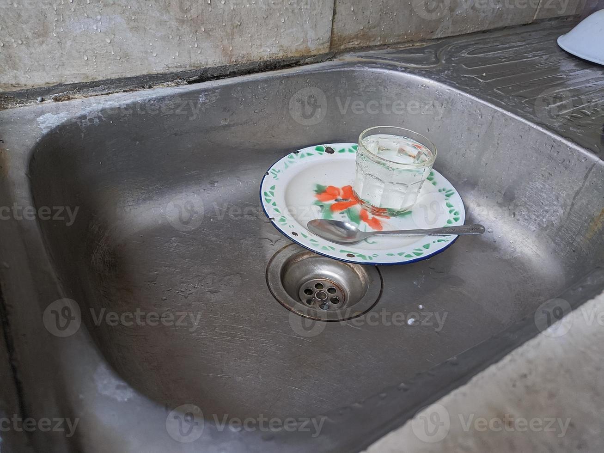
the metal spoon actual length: 6.7 inches.
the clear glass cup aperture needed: 2.9 inches.
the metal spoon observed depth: 21.6 inches.
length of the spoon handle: 4.2 inches.
